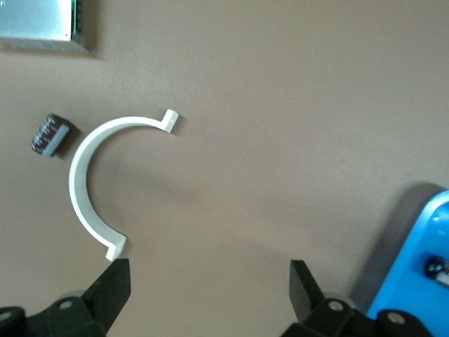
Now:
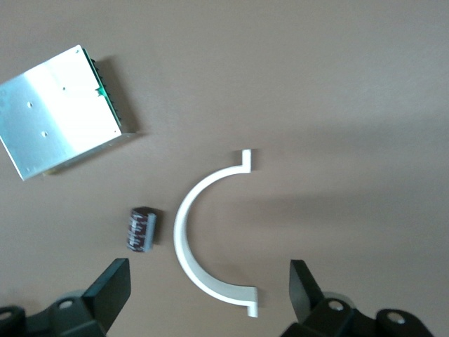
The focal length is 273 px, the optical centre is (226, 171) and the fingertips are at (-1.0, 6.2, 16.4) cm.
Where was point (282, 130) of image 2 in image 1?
[212, 111]
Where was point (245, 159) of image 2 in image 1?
[166, 117]
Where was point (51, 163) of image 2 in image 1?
out of view
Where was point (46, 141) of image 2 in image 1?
[1, 11]
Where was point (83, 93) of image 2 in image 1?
out of view
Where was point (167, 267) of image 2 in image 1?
[57, 182]
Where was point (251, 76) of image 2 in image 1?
[208, 54]
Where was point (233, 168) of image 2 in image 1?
[153, 121]
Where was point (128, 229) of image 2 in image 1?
[38, 128]
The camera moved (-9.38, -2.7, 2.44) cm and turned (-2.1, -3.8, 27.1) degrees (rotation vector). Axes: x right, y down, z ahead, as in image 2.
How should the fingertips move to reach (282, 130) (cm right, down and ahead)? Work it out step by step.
Same point in image 1: (212, 111)
Lens distortion: small
Without the rotation = (212, 111) rotated by (2.1, 3.8, -27.1) degrees = (201, 110)
Shift in x = 201 - 282 = -81 px
Pixels from centre = 201 - 226 = -25 px
Depth = (focal length * move right - pixels from centre * move ahead) / shift = (273 * (-9.38) - (-25) * 2.44) / (-81) = (-2560.74 - (-61)) / (-81) = -2499.74 / (-81) = 30.9 cm
Right of the camera = (x - centre x) * depth / focal length = (282 - 226) * 30.9 / 273 = 6.3 cm
Down from the camera = (y - centre y) * depth / focal length = (130 - 171) * 30.9 / 273 = -4.6 cm
From the fingertips = (right, down, depth) - fingertips = (6.3, -4.6, 30.9) - (-1.0, 6.2, 16.4) = (7.3, -10.8, 14.5) cm
Would the fingertips close on that exact spot? no
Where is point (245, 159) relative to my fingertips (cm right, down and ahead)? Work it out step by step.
Same point in image 1: (166, 117)
Lens distortion: small
Without the rotation = (166, 117) rotated by (2.1, 3.8, -27.1) degrees = (164, 137)
Shift in x = 164 - 245 = -81 px
Pixels from centre = 164 - 226 = -62 px
Depth = (focal length * move right - pixels from centre * move ahead) / shift = (273 * (-9.38) - (-62) * 2.44) / (-81) = (-2560.74 - (-151.28)) / (-81) = -2409.46 / (-81) = 29.7 cm
Right of the camera = (x - centre x) * depth / focal length = (245 - 226) * 29.7 / 273 = 2.1 cm
Down from the camera = (y - centre y) * depth / focal length = (159 - 171) * 29.7 / 273 = -1.3 cm
From the fingertips = (right, down, depth) - fingertips = (2.1, -1.3, 29.7) - (-1.0, 6.2, 16.4) = (3.1, -7.5, 13.3) cm
Would the fingertips close on that exact spot? no
